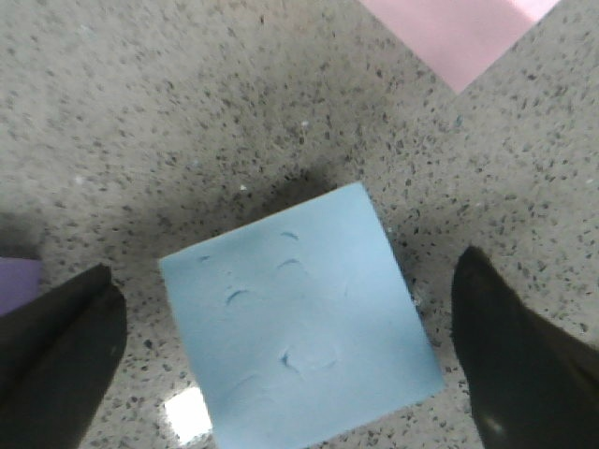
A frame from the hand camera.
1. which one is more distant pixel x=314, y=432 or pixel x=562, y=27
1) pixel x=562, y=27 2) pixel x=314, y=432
1) pixel x=562, y=27
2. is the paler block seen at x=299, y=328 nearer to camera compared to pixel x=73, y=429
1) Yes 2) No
2) No
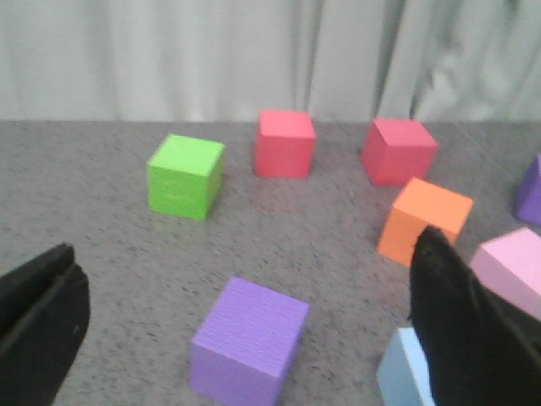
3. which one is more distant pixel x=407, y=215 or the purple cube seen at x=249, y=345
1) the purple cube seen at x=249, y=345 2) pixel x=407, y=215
2) pixel x=407, y=215
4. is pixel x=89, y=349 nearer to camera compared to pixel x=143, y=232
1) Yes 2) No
1) Yes
